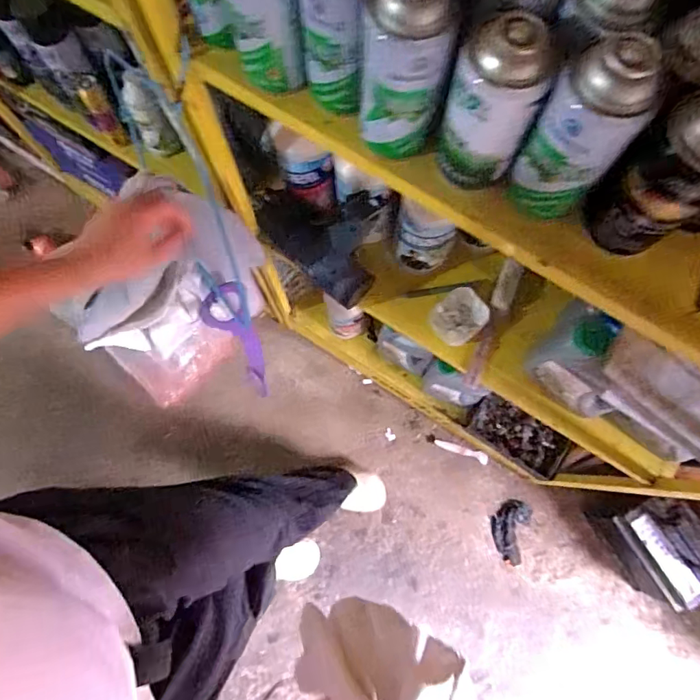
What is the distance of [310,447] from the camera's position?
1355 mm

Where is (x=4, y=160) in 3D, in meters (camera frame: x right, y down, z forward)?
(-1.114, -0.610, 1.584)

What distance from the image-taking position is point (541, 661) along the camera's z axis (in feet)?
3.899

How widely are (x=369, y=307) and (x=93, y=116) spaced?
23.40 inches

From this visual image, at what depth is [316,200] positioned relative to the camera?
0.776 m

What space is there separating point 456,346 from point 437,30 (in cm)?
53.1

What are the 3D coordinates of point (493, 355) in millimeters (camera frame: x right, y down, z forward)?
(234, 8, 805)

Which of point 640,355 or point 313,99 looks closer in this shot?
point 313,99

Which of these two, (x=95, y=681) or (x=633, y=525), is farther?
(x=633, y=525)

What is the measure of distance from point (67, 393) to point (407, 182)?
4.257 ft

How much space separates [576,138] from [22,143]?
1777 mm

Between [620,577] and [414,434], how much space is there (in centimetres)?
61.0

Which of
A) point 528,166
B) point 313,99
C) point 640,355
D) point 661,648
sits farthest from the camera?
point 661,648

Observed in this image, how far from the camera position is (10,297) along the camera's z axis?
16.17 inches

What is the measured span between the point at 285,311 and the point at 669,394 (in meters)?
0.907

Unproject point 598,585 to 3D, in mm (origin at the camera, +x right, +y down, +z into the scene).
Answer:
(620, 588, 1224)

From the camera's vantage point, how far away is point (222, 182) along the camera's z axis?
2.291 ft

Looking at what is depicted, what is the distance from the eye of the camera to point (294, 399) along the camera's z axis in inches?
55.39

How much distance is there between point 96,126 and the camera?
89.4 centimetres

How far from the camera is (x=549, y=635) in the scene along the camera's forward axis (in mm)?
1199

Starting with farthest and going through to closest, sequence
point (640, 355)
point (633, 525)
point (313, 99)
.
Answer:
point (633, 525)
point (640, 355)
point (313, 99)

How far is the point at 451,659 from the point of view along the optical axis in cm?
36.6

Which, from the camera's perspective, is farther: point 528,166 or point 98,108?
point 98,108
